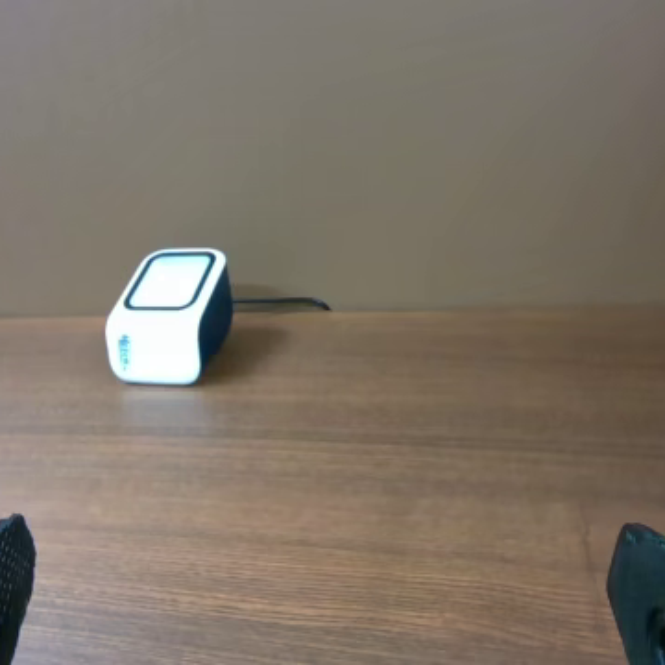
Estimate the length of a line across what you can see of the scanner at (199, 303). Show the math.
Actual span ≈ 10.9 cm
Edges: (169, 249), (223, 344)
Apparent span = √((223 - 169)² + (344 - 249)²) = 109 px
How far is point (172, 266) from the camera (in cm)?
56.6
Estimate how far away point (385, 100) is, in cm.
54.2
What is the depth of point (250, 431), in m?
0.45
